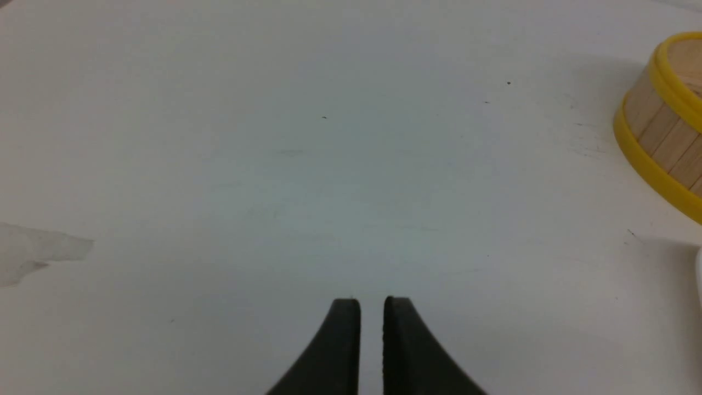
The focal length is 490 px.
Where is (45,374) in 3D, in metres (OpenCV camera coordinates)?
(-0.126, 0.070, 0.202)

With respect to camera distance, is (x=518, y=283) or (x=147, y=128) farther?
(x=147, y=128)

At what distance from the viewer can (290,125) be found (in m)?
0.351

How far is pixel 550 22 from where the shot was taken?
0.568 m

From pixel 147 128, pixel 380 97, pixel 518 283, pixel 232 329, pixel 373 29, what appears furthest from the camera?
pixel 373 29

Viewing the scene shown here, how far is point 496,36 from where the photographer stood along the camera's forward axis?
51.6 centimetres

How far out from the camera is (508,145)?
14.81 inches

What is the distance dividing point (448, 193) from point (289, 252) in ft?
0.385

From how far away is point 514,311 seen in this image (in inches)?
10.37

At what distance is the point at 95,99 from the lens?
337 mm

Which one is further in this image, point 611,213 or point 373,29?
point 373,29

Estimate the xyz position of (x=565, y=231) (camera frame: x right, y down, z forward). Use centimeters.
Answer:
(13.5, 1.8, 31.6)

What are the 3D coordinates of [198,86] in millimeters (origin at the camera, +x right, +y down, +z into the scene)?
(-115, -87, 368)

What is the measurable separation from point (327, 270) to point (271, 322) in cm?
4.3

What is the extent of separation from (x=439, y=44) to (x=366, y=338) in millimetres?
337

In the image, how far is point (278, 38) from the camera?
0.440m

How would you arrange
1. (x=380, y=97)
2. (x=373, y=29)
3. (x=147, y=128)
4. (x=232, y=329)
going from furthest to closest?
1. (x=373, y=29)
2. (x=380, y=97)
3. (x=147, y=128)
4. (x=232, y=329)

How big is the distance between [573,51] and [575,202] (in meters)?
0.251

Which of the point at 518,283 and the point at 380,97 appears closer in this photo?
the point at 518,283

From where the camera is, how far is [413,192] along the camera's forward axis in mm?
320

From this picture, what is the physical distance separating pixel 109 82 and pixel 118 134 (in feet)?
0.204

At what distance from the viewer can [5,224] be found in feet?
0.827

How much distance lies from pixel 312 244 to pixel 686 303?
0.717ft
